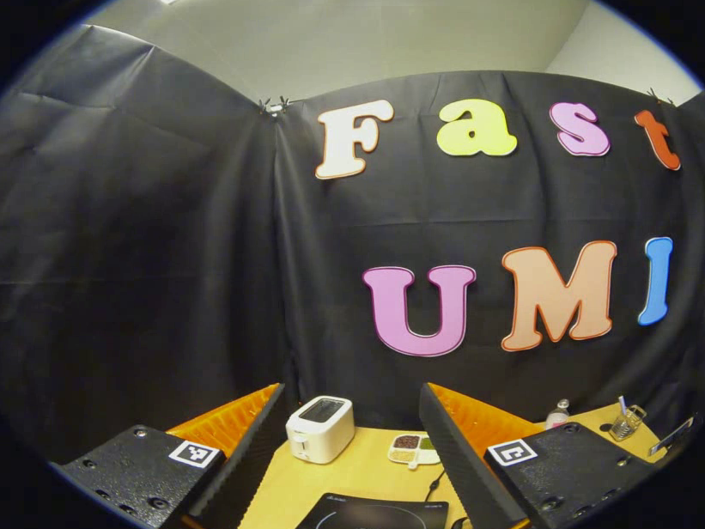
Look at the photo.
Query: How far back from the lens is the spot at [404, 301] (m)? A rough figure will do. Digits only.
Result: 0.66
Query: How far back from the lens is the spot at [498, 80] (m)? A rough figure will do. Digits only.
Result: 0.56
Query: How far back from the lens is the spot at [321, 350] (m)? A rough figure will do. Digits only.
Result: 0.76
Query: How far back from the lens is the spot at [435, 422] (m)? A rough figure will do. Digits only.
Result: 0.11
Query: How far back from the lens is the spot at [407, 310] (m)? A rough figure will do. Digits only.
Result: 0.67
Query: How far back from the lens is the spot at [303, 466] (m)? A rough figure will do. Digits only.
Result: 0.52
